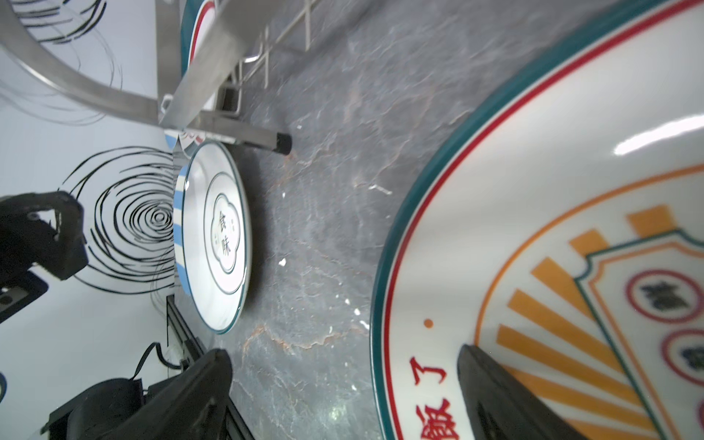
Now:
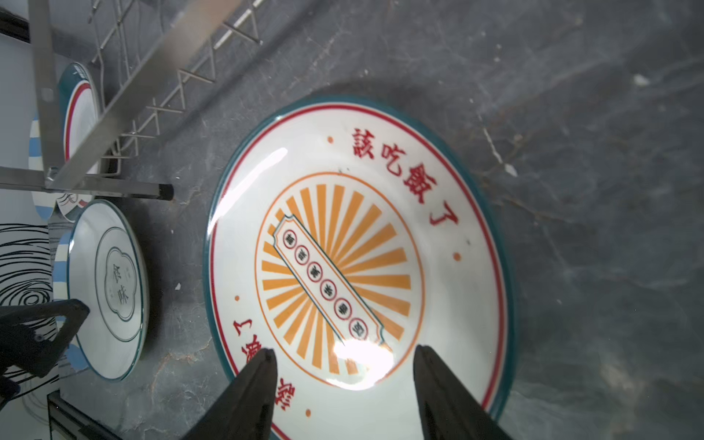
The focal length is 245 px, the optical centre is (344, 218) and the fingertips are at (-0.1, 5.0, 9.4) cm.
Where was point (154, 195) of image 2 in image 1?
[269, 146]
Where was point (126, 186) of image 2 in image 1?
[239, 129]
